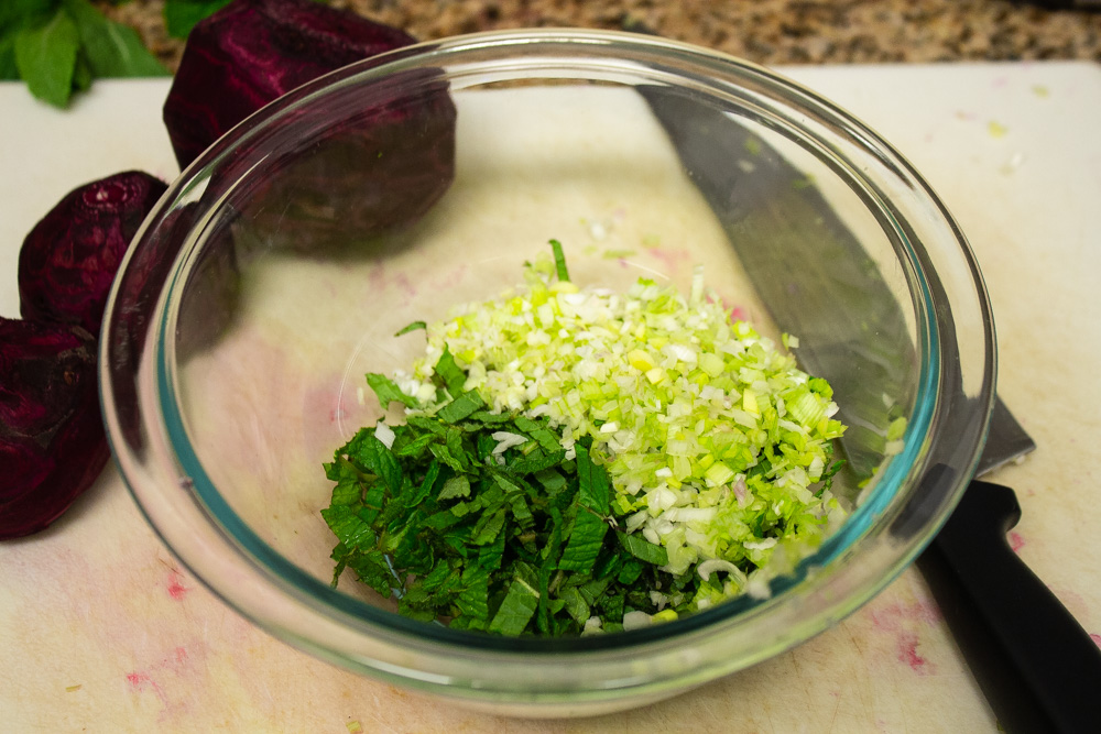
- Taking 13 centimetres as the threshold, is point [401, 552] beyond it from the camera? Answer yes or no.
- yes
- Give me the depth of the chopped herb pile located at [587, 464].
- about 26.5 centimetres
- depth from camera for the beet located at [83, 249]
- about 30.0 centimetres
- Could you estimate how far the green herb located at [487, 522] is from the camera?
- about 25.7 centimetres
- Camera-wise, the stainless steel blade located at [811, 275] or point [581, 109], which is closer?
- the stainless steel blade located at [811, 275]
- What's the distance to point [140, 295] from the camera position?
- about 25.3 centimetres
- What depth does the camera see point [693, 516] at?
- about 26.0 centimetres
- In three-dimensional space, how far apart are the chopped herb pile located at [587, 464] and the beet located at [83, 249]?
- about 15.4 centimetres
